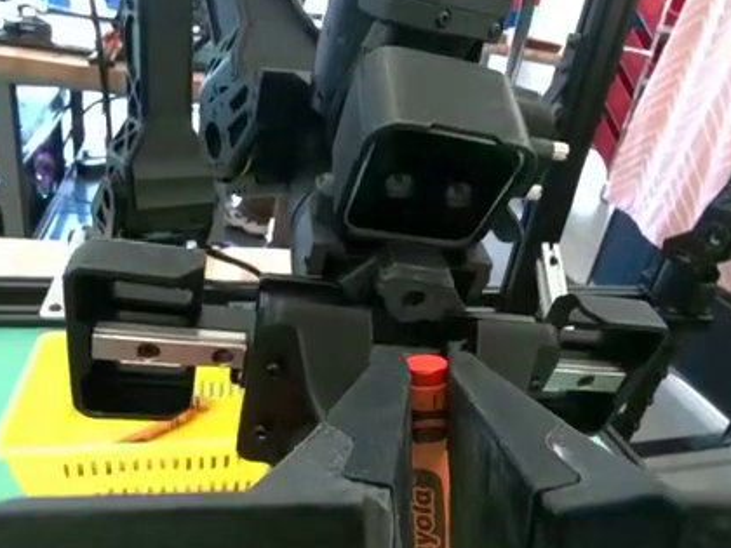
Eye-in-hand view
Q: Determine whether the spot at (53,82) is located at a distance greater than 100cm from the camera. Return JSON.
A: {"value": true}
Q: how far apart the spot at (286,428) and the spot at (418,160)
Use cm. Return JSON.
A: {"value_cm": 8.7}
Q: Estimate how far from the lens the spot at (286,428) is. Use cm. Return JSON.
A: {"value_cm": 16.6}
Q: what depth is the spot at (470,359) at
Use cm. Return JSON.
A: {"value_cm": 10.1}
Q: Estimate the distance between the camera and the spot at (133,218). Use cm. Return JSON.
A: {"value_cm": 42.9}
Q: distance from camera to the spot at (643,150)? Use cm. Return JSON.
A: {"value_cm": 225.8}
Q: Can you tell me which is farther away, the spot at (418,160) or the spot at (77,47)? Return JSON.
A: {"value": "spot at (77,47)"}
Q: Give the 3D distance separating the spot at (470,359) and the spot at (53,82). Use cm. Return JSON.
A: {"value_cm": 176.8}
